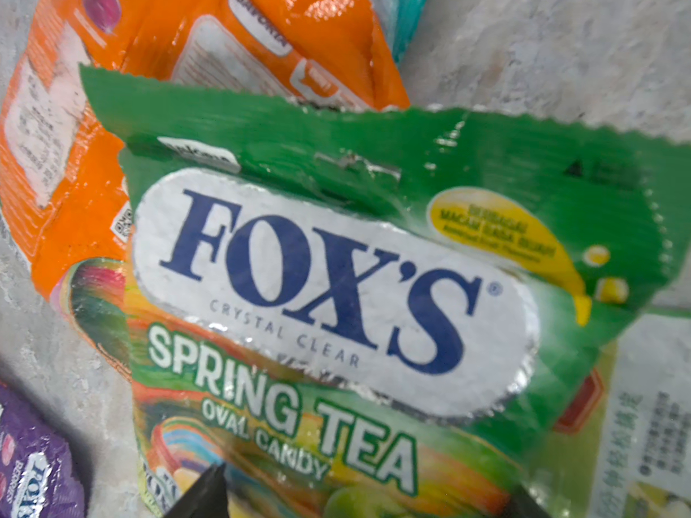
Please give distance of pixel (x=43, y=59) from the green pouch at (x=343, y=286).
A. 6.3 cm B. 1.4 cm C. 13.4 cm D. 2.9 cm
C
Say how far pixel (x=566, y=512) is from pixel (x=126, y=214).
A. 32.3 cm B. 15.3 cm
B
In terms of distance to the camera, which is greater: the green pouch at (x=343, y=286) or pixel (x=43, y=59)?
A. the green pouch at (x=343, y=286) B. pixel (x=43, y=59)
B
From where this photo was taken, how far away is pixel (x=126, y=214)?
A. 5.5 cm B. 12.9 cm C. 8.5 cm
B
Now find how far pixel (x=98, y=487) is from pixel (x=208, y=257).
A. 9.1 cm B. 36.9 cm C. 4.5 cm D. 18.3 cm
D
